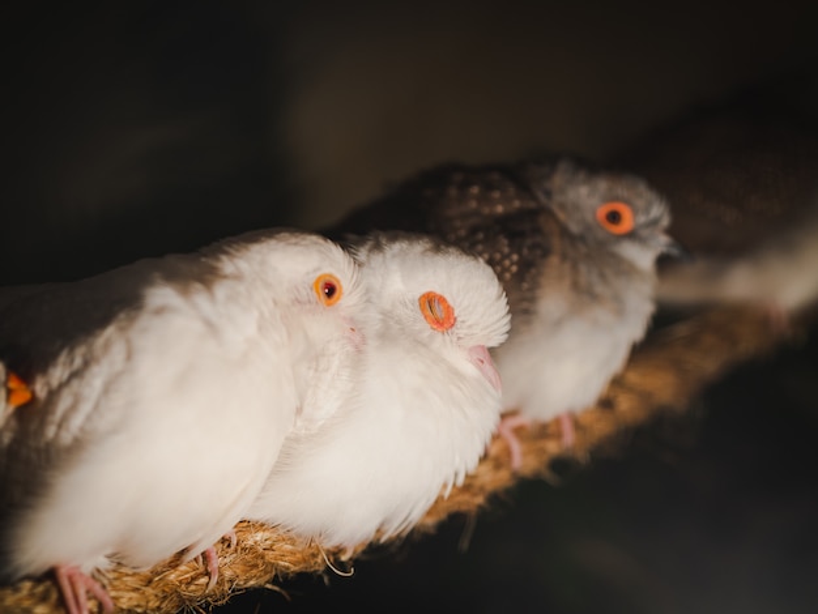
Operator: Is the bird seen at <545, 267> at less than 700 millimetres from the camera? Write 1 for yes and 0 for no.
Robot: 1
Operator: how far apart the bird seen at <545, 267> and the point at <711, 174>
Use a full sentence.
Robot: The 3D distance between the bird seen at <545, 267> and the point at <711, 174> comes to 117 millimetres.
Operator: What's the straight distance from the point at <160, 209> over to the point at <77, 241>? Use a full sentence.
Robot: The point at <77, 241> lies at a distance from the point at <160, 209> of about 23 millimetres.
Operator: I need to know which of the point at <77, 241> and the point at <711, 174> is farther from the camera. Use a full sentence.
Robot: Checking the point at <77, 241> against the point at <711, 174>, the farther from the camera turns out to be the point at <711, 174>.
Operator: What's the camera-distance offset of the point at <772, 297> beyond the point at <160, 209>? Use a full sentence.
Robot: The depth gap between the point at <160, 209> and the farther point at <772, 297> is 117 millimetres.
